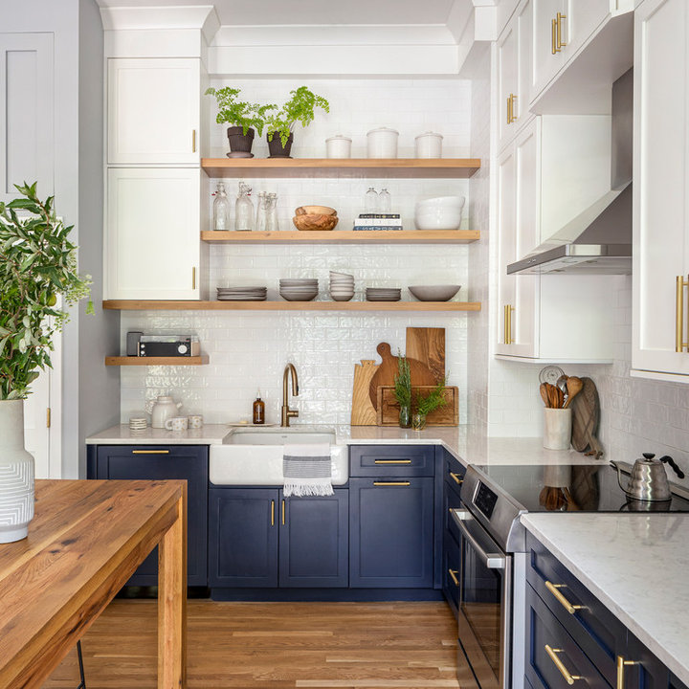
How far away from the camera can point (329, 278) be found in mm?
4102

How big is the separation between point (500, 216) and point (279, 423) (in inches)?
71.0

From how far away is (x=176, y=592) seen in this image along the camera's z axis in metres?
2.10

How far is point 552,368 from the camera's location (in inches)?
137

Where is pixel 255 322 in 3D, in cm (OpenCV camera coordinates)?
(-56, -14, 415)

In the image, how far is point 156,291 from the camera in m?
3.79

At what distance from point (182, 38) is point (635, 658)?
3.73 m

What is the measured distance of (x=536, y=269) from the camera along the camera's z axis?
2658mm

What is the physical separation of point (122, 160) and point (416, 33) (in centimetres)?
187

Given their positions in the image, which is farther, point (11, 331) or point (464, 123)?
point (464, 123)

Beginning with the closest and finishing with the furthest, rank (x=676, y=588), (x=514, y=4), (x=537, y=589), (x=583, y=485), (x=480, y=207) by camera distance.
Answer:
(x=676, y=588) → (x=537, y=589) → (x=583, y=485) → (x=514, y=4) → (x=480, y=207)

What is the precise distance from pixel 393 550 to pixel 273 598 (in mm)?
707

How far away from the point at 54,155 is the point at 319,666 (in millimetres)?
2799

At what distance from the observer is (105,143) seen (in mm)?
3773

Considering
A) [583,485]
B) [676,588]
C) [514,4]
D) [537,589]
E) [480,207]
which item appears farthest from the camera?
[480,207]

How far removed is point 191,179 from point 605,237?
242 cm

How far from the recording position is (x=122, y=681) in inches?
108

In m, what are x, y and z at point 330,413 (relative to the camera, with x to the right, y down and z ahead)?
(-0.09, 0.43, 4.14)

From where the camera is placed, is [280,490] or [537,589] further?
[280,490]

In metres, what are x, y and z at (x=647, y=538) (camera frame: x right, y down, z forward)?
(0.80, 0.51, 1.75)

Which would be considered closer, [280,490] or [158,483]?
[158,483]

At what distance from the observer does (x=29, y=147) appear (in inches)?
135

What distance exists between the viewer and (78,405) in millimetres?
3432
